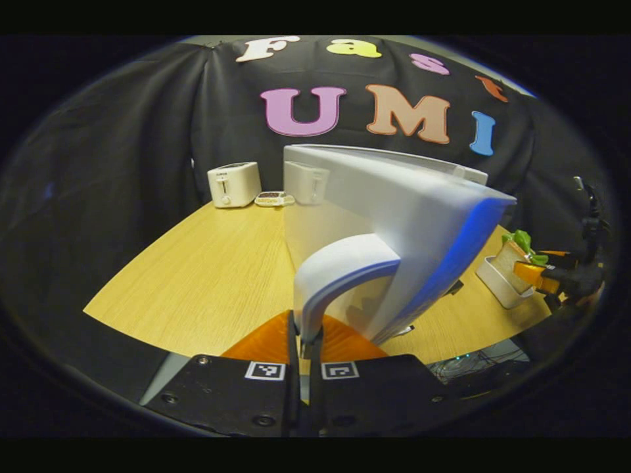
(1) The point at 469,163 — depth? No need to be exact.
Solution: 66 cm
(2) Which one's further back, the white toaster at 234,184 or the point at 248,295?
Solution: the white toaster at 234,184
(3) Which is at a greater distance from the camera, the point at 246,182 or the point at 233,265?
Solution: the point at 246,182
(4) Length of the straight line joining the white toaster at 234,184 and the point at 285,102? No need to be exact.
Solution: 39 cm
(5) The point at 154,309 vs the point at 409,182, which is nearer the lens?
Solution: the point at 409,182
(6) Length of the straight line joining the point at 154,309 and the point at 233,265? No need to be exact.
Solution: 18 cm
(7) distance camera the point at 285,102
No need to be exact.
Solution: 59 cm
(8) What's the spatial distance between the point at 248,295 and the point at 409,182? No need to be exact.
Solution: 31 cm
